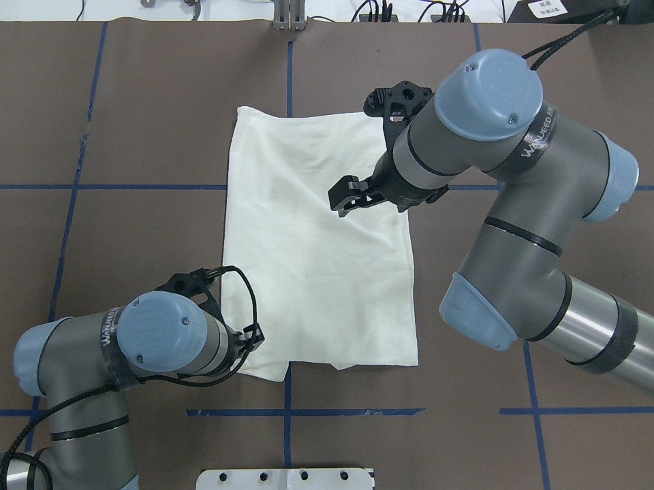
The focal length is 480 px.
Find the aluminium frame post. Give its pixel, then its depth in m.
(289, 15), 0.990 m
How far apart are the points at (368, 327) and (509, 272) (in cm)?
38.7
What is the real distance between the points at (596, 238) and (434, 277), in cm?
31.1
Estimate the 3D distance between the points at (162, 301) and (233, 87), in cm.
64.4
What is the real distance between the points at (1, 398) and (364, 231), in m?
0.655
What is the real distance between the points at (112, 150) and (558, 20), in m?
1.019
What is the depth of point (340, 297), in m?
0.817
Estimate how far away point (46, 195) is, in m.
0.890
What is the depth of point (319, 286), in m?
0.822
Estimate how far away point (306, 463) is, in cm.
73.2
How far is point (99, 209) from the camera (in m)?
0.882
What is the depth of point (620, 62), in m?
1.020
